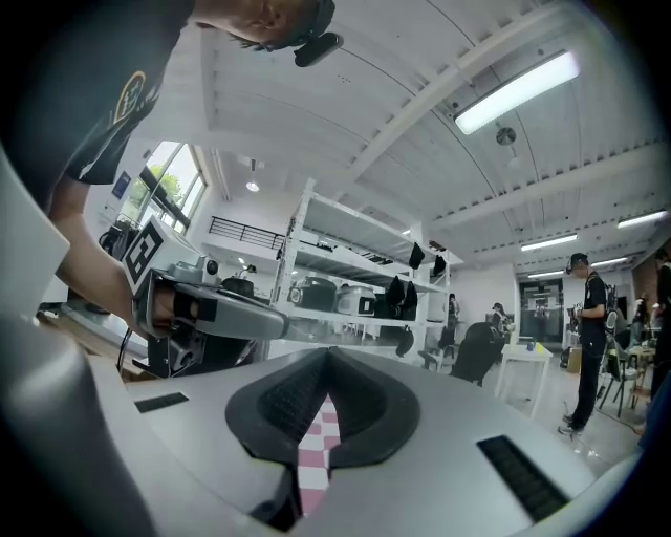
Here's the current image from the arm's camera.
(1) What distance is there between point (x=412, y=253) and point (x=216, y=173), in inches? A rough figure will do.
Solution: approximately 274in
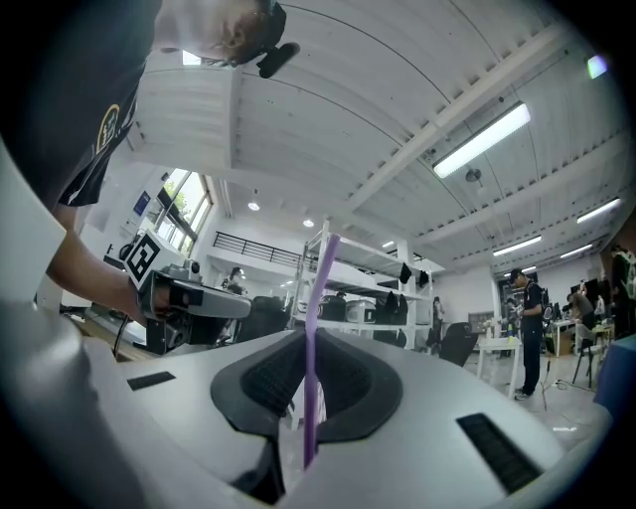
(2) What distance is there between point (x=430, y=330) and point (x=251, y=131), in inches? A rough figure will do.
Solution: approximately 141in
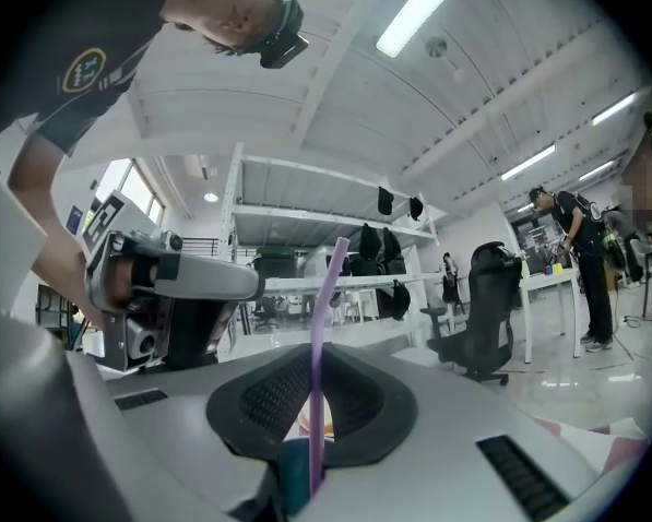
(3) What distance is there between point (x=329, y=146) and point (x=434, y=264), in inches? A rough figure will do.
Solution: approximately 167in
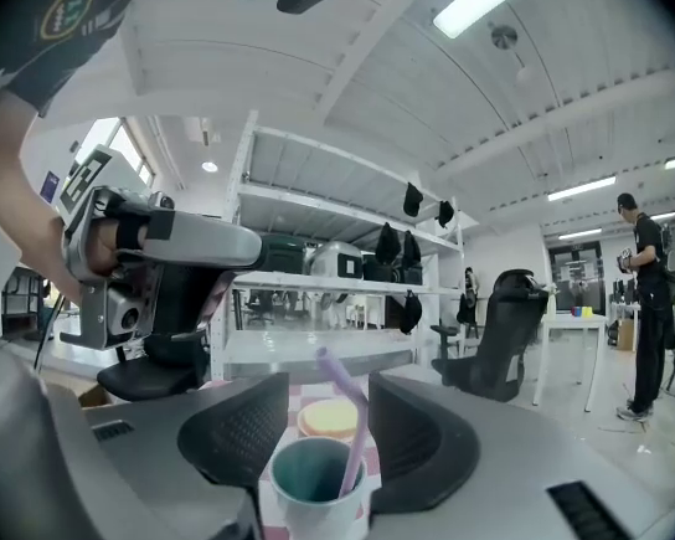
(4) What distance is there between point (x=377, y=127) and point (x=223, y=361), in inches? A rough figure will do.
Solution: approximately 101in
